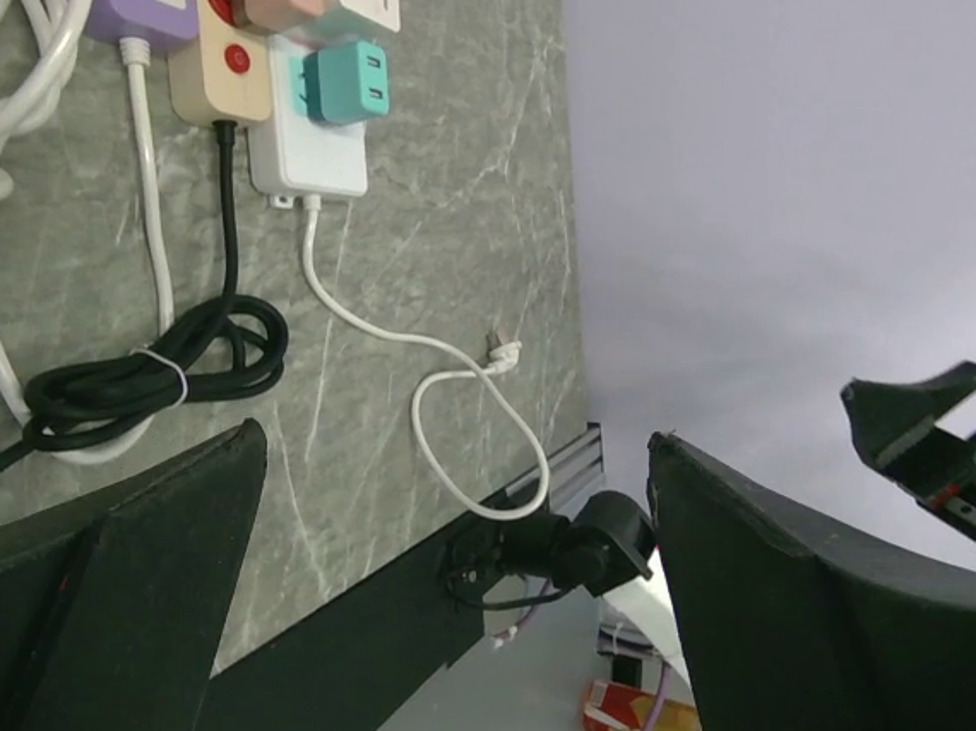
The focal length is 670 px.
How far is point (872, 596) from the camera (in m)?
0.06
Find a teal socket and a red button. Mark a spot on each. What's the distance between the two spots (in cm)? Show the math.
Teal socket: at (351, 89), depth ≈ 38.7 cm
Red button: at (237, 59), depth ≈ 36.3 cm
Offset across the image ≈ 5.9 cm
Depth offset = 38.7 - 36.3 = 2.4 cm
Straight-line distance = √(offset across the image² + depth offset²) = √(5.9² + 2.4²) = 6.4 cm
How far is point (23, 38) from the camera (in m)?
0.30
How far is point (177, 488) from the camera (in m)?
0.11
